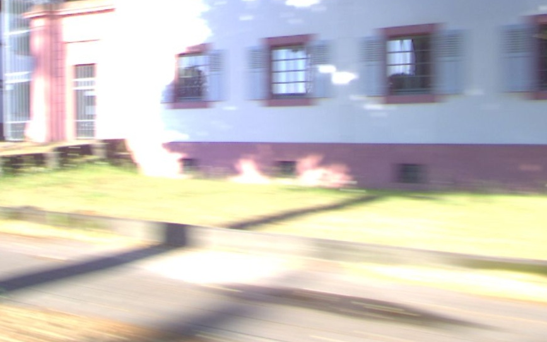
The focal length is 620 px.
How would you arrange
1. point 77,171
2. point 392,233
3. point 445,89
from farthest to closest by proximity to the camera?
1. point 77,171
2. point 445,89
3. point 392,233

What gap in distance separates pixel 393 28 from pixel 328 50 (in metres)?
1.63

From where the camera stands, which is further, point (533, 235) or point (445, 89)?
point (445, 89)

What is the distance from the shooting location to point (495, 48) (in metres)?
13.9

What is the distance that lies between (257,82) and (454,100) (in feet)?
16.0

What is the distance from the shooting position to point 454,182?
47.2 ft

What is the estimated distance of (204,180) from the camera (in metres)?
14.1

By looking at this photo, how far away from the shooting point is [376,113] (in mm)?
15143

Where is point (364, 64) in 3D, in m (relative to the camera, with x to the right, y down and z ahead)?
(2.14, -2.47, 15.09)

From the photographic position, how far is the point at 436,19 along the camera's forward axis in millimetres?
14350

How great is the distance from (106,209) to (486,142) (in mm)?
8792

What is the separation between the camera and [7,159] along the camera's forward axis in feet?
45.7

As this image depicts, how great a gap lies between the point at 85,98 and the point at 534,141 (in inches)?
529

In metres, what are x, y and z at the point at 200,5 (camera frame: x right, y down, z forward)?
(-2.04, -4.44, 16.94)

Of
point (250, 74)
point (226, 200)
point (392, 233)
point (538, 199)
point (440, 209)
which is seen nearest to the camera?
point (392, 233)

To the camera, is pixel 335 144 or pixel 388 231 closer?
pixel 388 231

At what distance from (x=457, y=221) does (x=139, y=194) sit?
5.68 metres

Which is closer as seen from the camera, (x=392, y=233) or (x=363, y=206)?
(x=392, y=233)

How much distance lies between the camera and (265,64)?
16.2 metres

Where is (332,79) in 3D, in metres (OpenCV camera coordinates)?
(1.41, -2.19, 15.51)

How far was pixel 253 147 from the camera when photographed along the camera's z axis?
54.1 feet

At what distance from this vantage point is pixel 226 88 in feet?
55.0

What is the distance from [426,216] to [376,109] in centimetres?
604
